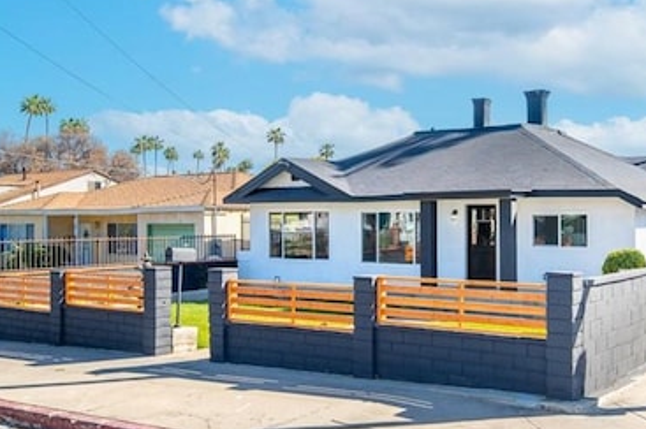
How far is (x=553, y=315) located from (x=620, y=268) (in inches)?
437

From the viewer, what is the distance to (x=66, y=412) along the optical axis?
9.87 metres

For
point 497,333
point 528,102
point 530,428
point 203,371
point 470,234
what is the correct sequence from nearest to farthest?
point 530,428, point 497,333, point 203,371, point 470,234, point 528,102

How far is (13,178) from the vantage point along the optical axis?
5592 centimetres

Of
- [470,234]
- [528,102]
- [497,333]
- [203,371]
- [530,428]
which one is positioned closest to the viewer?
[530,428]

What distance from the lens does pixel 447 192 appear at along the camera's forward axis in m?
22.0

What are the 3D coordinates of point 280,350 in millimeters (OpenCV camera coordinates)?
(-603, 1980, 12075)

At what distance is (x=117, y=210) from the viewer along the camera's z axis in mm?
39037

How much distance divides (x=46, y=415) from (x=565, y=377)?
5.98 m

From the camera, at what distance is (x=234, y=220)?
38.6m

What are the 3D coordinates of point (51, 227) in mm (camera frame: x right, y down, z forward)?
(-14343, 705, 45274)

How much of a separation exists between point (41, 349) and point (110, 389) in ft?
14.9

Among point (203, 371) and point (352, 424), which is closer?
point (352, 424)

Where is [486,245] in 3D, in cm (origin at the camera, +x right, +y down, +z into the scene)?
(451, 85, 2244)

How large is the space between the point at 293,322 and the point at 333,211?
42.8 feet

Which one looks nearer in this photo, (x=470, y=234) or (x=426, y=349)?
(x=426, y=349)

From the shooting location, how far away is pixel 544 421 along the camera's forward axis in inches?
339

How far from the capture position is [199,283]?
1138 inches

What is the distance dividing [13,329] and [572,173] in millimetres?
14114

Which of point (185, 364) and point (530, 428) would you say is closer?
point (530, 428)

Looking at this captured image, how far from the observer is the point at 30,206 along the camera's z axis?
144 ft

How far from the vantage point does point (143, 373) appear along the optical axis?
12247 mm

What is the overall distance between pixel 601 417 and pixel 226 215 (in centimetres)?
3016
